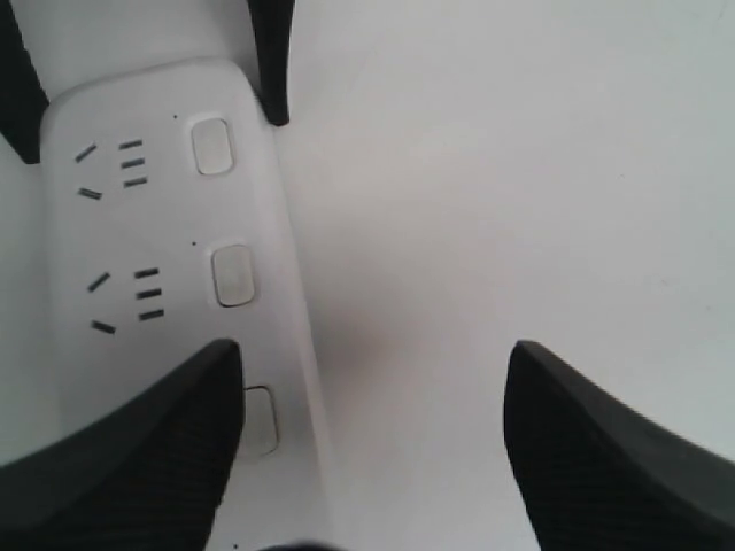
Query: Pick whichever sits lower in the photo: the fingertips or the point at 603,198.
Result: The fingertips.
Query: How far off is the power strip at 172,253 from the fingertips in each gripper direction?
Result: Left: 59 mm / up: 15 mm / forward: 59 mm.
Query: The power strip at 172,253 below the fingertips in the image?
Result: No.
